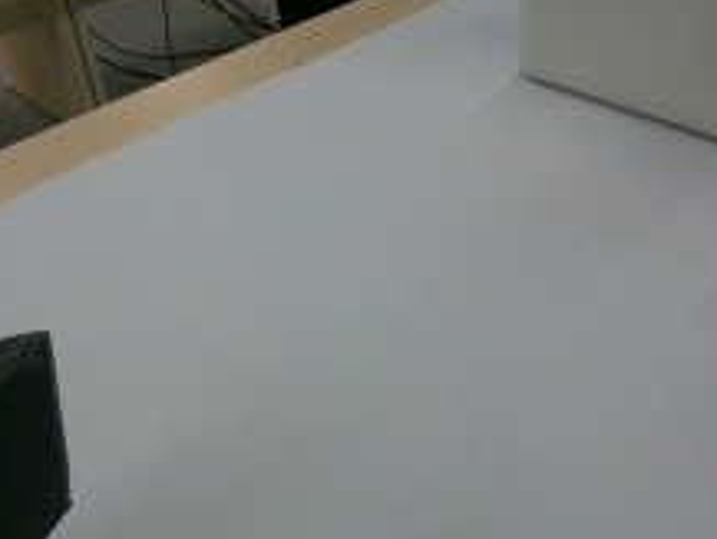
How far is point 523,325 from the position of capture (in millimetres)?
286

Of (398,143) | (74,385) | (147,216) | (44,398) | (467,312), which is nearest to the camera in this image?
(44,398)

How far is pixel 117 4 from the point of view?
6.902ft

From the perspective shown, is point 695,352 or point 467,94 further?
point 467,94

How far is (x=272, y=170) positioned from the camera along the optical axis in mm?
387

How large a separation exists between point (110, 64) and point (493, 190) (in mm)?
1937

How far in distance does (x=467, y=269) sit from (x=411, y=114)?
5.80 inches

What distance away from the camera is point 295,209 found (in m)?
0.356

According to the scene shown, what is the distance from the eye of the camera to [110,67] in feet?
6.694

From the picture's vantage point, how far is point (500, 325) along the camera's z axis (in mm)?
287

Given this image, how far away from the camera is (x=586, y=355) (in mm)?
273

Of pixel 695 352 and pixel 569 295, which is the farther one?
pixel 569 295

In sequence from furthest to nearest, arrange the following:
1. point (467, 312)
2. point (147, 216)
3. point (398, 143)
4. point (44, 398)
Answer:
point (398, 143) > point (147, 216) > point (467, 312) > point (44, 398)

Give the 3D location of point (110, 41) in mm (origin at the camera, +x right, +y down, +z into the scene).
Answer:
(-727, -667, 2107)

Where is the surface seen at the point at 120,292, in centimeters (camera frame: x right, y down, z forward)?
(-10.4, 1.0, 31.1)

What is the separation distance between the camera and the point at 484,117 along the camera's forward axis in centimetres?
42.3

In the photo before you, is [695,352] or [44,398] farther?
[695,352]

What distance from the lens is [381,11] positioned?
60.0cm

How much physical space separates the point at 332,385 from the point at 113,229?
0.151 metres

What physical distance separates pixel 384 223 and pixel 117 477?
17.1cm

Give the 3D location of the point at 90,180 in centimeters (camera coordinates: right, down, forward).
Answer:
(-14.5, -4.8, 38.5)

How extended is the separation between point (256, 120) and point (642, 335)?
0.845 ft
